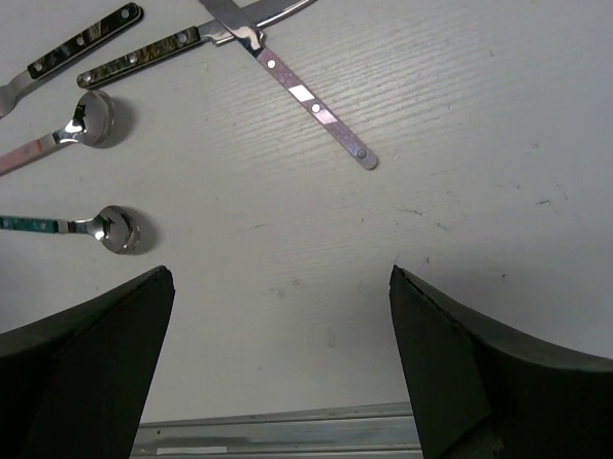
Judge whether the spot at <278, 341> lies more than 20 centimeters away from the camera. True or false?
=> True
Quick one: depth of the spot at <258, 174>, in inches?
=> About 12.2 inches
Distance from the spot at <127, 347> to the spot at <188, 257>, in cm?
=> About 23.3 centimeters
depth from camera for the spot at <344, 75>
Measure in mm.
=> About 285 millimeters
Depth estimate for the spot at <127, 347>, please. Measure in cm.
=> About 10.8 centimeters
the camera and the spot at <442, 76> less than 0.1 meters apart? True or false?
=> False
